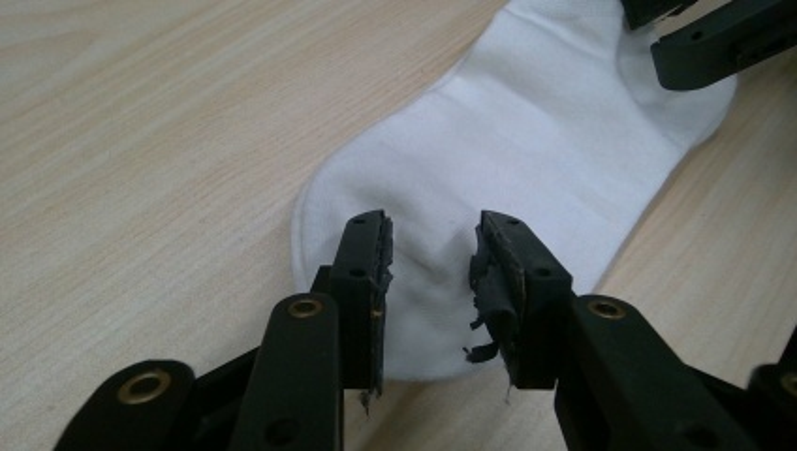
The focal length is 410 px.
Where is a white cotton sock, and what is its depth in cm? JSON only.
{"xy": [546, 138], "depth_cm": 14.2}
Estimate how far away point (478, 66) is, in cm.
15.1
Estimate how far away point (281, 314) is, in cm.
6.7
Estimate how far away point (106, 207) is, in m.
0.120
